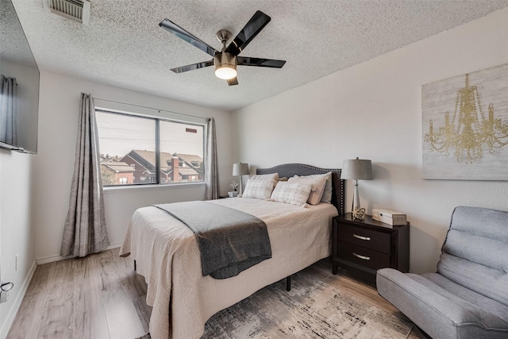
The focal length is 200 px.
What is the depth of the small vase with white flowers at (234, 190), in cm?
457.2
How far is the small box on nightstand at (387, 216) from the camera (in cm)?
206.2
